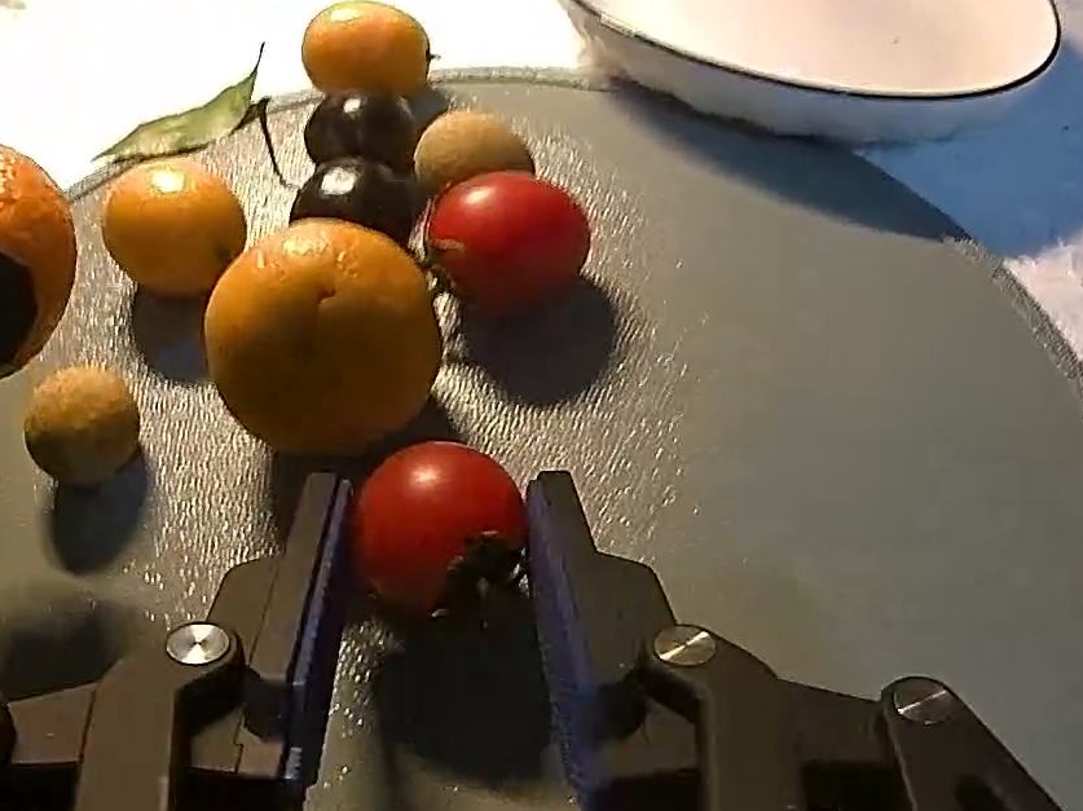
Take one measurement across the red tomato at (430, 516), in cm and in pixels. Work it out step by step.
True size ≈ 2.3 cm
Edge pixels: (397, 451), (469, 592)
Size in pixels = √((469 − 397)² + (592 − 451)²) = 158 px
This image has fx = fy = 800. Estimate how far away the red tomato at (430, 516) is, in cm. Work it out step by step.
Distance from the camera = focal length × true size ÷ size in pixels = 800 × 2.3 ÷ 158 = 11.6 cm
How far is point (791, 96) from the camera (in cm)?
17.5
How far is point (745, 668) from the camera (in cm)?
7.3
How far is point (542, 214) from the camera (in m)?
0.159
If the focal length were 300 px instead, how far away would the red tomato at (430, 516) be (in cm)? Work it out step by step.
Distance from the camera = focal length × true size ÷ size in pixels = 300 × 2.3 ÷ 158 = 4.4 cm
